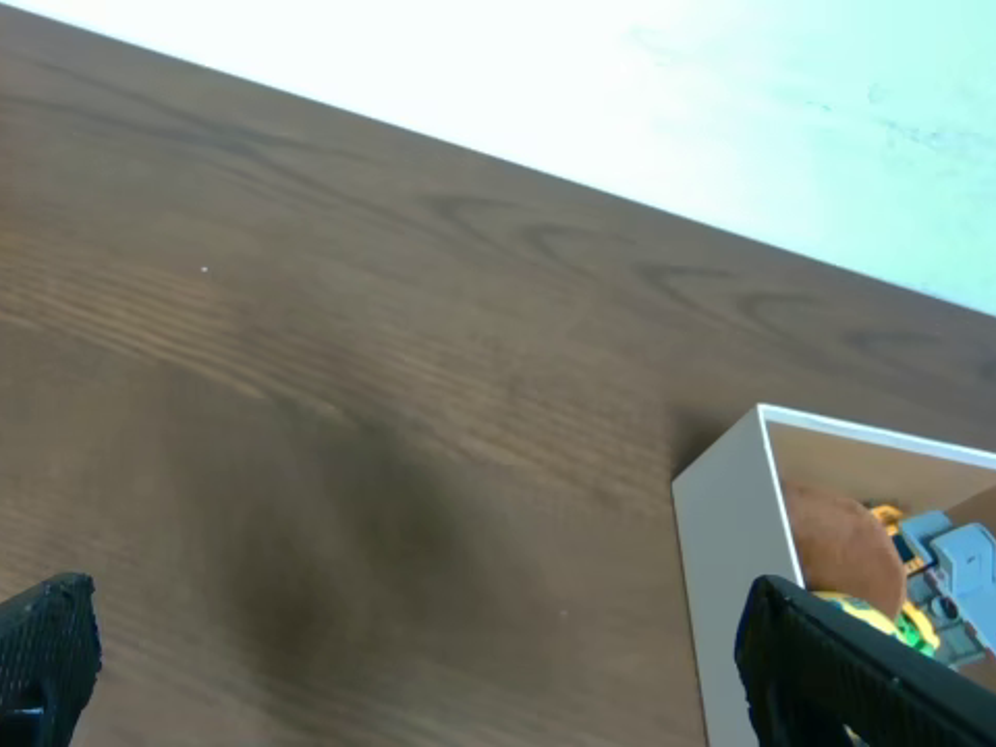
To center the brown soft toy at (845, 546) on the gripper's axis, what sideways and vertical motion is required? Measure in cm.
right by 23.6 cm and down by 17.0 cm

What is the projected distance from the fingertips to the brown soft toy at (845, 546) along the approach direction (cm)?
21.3 cm

